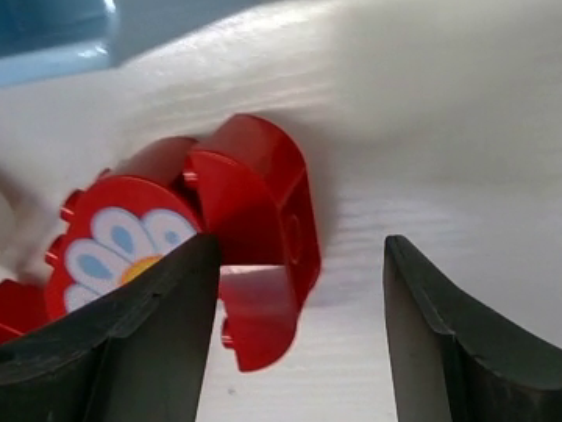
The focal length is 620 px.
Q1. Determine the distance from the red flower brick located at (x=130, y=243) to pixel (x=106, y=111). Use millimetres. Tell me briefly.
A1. About 44 mm.

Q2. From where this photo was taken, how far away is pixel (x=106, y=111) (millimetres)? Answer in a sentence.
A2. The depth is 180 mm.

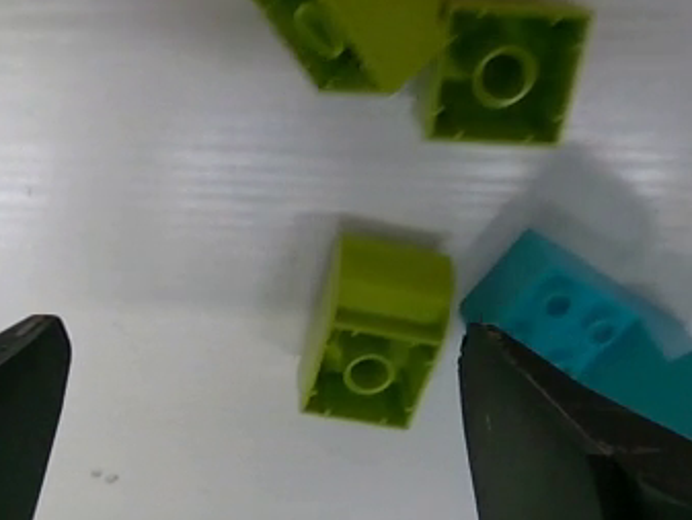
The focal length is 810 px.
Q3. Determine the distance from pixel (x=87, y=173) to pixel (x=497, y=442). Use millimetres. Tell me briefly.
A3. About 130 mm.

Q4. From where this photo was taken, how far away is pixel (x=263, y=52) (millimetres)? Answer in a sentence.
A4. The depth is 192 mm.

